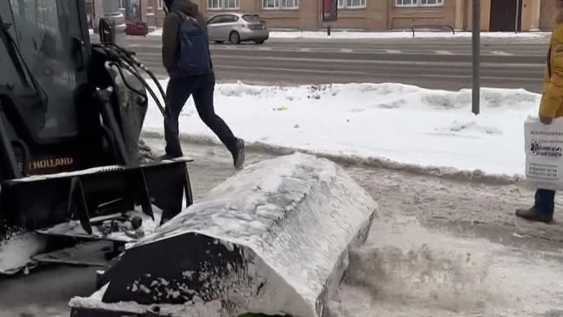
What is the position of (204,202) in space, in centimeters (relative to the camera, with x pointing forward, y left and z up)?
(473, 42, -24)

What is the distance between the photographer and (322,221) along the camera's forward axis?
493cm

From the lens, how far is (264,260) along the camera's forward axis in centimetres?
394

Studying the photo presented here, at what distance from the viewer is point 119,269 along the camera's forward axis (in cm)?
412

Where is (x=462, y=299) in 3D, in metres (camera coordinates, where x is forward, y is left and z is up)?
(5.04, -1.05, -0.82)

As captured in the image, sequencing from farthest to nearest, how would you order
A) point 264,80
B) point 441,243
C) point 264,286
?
1. point 264,80
2. point 441,243
3. point 264,286

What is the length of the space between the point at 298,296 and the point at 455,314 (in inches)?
51.6

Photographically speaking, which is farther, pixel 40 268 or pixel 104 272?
pixel 40 268

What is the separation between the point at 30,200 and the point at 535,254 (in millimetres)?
3391

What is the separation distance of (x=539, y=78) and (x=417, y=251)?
1366 centimetres

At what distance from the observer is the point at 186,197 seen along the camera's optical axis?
19.9 feet

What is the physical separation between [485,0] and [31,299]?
42.9 m

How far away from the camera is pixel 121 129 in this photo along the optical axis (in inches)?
224

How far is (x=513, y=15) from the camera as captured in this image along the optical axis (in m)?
45.0

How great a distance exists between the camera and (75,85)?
229 inches

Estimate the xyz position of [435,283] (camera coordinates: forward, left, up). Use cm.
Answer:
(530, -94, -76)

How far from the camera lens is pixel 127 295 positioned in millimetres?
4033

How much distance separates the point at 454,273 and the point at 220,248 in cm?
207

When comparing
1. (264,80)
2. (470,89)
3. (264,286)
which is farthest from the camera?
(264,80)

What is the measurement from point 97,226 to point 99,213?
0.18 metres

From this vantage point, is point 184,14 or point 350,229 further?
point 184,14

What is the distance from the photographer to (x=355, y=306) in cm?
493

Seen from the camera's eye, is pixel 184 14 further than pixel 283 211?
Yes
